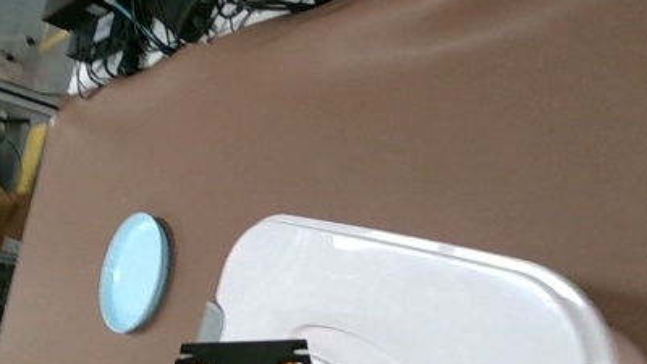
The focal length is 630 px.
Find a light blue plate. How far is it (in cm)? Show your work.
Location: (133, 275)
Edge pixels: (120, 332), (149, 216)
Size in pixels = √((149 − 120)² + (332 − 216)²) = 120 px
Physical size ≈ 18.4 cm
Distance from the camera = focal length × physical size ÷ size in pixels = 630 × 18.4 ÷ 120 = 96.6 cm
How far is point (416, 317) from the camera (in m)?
0.39
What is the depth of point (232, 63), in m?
0.94
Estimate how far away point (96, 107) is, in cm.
132.5
